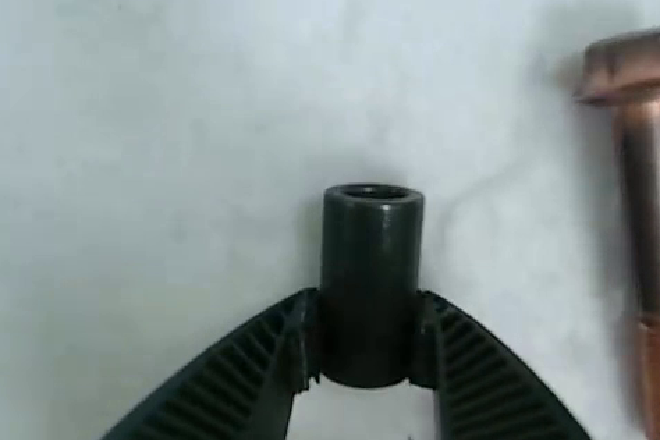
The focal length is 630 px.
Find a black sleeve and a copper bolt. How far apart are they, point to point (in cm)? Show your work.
Black sleeve: at (372, 252), depth ≈ 11.9 cm
Copper bolt: at (657, 237), depth ≈ 11.6 cm
Offset in the image plane ≈ 5.3 cm
Depth offset = 11.9 − 11.6 = 0.3 cm
Total distance = √(offset in the image plane² + depth offset²) = √(5.3² + 0.3²) = 5.3 cm
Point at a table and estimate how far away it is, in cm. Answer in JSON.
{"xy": [109, 96], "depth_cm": 13.3}
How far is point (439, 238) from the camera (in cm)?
13.0
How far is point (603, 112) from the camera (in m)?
0.12
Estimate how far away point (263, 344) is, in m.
0.12
